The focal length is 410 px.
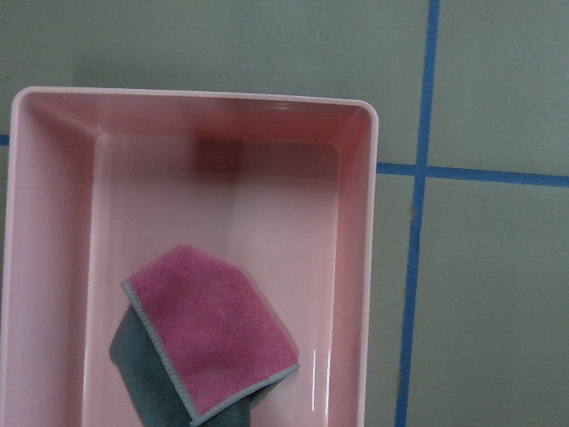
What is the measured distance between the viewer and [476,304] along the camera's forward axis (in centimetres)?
37.7

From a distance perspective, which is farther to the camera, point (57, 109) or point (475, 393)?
point (475, 393)

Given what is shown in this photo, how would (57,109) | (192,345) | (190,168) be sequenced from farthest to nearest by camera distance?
(190,168) > (192,345) > (57,109)

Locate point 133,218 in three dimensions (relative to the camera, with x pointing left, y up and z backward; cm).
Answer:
(13.7, -0.6, -37.2)

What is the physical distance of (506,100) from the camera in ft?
1.245

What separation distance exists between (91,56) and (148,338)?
257mm

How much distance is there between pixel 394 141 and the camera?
378 mm

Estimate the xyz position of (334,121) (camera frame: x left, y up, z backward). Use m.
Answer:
(-0.038, 0.070, -0.315)

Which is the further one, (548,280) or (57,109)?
(548,280)

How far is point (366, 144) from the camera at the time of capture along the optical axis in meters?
0.284

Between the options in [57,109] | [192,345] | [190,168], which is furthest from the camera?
[190,168]

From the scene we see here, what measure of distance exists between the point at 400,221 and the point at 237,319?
17.0cm

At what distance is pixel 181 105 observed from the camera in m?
0.297

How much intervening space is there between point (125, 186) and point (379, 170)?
0.757ft

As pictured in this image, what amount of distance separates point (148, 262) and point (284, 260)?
12.4 centimetres

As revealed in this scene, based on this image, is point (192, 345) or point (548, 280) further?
point (548, 280)

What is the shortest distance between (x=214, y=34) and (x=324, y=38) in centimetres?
10.1

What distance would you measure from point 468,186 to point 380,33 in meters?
0.163

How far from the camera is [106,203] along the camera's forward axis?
371 millimetres

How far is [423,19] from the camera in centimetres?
38.0

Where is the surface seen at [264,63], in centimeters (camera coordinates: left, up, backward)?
(1.9, 13.6, -37.8)

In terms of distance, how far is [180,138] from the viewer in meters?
0.374

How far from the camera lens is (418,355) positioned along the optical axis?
1.232 ft
